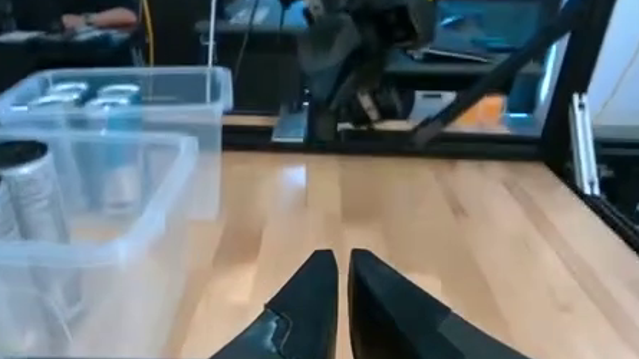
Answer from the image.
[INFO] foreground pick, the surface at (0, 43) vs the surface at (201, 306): the surface at (201, 306)
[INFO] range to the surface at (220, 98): 0.57m
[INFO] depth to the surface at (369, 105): 0.49m
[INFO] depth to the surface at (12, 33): 2.32m
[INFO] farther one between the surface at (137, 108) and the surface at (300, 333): the surface at (137, 108)
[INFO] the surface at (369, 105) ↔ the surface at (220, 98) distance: 0.19m
